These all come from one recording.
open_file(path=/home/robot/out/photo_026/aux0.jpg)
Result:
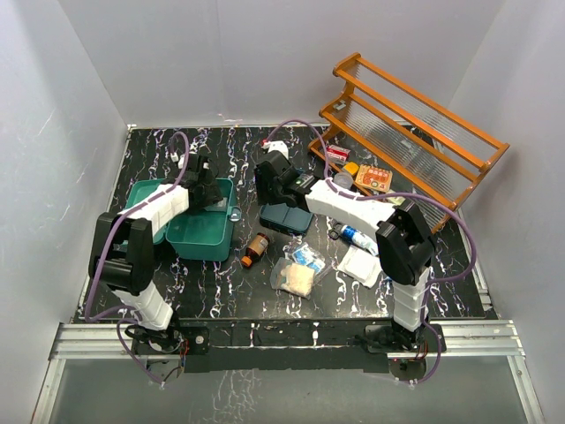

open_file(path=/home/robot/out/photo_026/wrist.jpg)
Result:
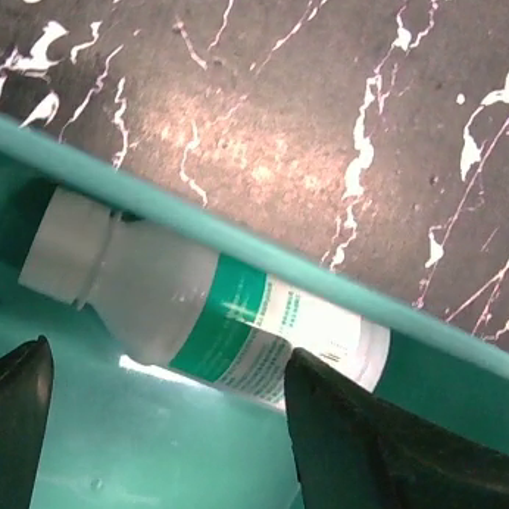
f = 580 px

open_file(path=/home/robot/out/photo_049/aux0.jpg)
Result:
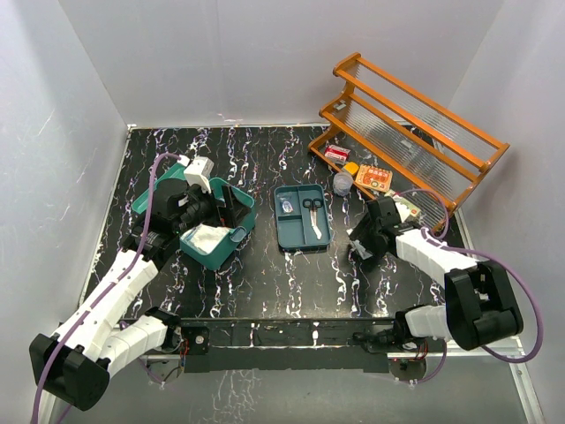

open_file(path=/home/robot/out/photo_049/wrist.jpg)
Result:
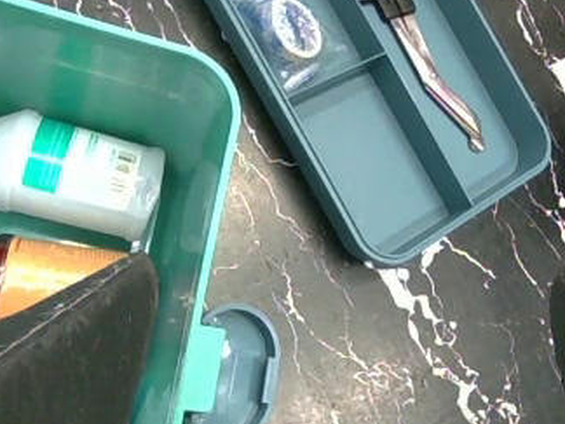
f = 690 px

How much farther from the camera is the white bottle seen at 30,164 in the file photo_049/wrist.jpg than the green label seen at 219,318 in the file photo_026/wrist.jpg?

13.8 cm

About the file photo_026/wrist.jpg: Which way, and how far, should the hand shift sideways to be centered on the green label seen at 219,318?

1.4 cm to the right

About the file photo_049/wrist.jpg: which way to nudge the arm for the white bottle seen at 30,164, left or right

left

